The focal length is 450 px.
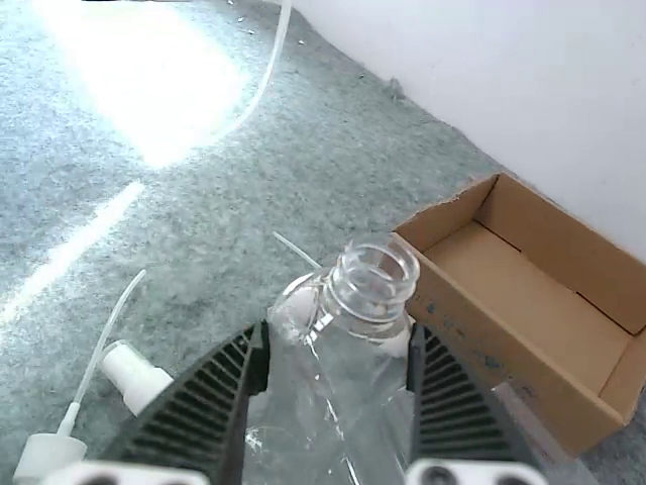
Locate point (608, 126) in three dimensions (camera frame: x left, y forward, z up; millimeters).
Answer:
(-249, 412, 105)

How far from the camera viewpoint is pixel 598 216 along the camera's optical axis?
0.45m

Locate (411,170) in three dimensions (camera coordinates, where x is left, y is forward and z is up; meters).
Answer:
(-0.079, 0.454, 0.073)

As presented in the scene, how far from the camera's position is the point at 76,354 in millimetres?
245

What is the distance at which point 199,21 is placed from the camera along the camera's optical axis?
22.11 inches

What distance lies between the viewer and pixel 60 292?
0.27 meters

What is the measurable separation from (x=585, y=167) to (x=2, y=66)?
21.55 inches

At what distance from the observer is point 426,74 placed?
0.54m

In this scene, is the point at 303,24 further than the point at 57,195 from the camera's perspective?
Yes

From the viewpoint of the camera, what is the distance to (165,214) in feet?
1.09

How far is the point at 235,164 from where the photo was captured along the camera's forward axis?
0.39 m

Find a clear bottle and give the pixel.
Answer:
(372, 282)

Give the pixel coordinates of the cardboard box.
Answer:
(525, 379)

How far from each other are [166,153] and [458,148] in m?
0.31

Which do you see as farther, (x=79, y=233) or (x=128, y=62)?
(x=128, y=62)

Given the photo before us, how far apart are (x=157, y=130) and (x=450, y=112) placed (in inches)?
12.69

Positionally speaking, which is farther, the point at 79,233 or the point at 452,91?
the point at 452,91

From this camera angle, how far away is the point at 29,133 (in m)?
0.35

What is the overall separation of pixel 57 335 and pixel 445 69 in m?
0.46
